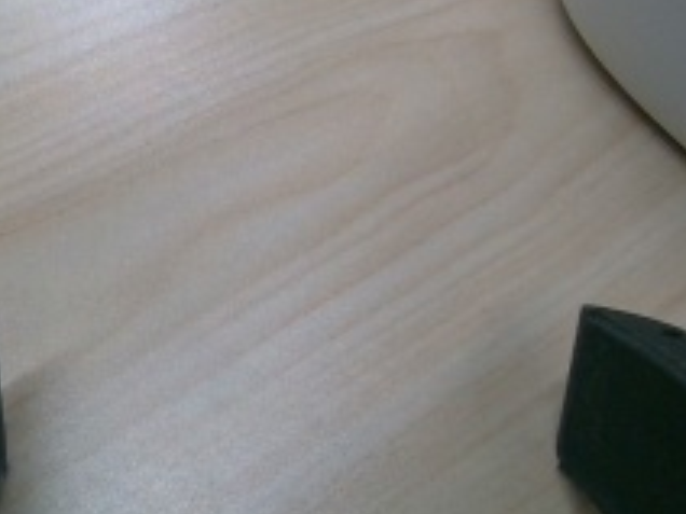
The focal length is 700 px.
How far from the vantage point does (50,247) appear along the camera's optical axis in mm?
115

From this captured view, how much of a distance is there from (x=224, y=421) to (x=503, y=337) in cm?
4.7

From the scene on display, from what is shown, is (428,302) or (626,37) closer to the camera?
(428,302)

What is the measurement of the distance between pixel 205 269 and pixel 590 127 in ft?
0.27

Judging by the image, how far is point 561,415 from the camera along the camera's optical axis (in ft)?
0.35

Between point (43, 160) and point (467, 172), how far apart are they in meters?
0.08

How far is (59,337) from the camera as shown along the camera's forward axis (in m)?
0.11

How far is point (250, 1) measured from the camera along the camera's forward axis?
6.08 inches

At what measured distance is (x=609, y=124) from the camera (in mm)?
149

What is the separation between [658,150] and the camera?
14.7 cm

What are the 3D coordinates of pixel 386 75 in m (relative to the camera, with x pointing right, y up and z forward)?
(0.008, 0.036, 0.148)

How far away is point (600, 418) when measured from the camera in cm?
8.9

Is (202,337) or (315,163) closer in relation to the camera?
(202,337)

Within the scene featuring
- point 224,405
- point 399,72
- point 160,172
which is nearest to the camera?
point 224,405

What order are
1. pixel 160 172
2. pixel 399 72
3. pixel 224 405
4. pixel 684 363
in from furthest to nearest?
pixel 399 72, pixel 160 172, pixel 224 405, pixel 684 363

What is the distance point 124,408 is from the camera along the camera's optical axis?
102 millimetres

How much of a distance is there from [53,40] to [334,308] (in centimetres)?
8.3

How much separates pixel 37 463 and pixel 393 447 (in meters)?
0.05

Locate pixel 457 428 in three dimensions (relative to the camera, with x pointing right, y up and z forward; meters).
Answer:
(0.017, -0.026, 0.110)

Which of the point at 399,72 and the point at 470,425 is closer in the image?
the point at 470,425

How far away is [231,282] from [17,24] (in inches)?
3.04

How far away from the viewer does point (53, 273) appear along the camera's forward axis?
11.2cm

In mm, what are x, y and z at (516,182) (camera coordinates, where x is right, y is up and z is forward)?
(31, 13, 138)
